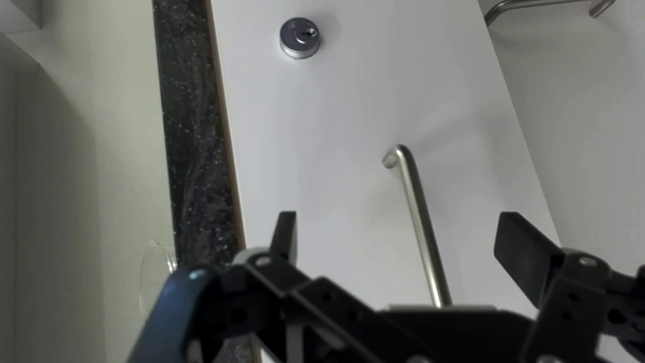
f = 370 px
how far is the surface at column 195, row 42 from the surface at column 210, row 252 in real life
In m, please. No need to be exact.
approx. 0.15 meters
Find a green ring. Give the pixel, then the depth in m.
This image doesn't seem to have a green ring in it.
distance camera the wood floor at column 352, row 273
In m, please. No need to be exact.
I don't see any wood floor in this image.
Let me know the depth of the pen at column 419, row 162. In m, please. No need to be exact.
This image doesn't seem to have a pen in it.
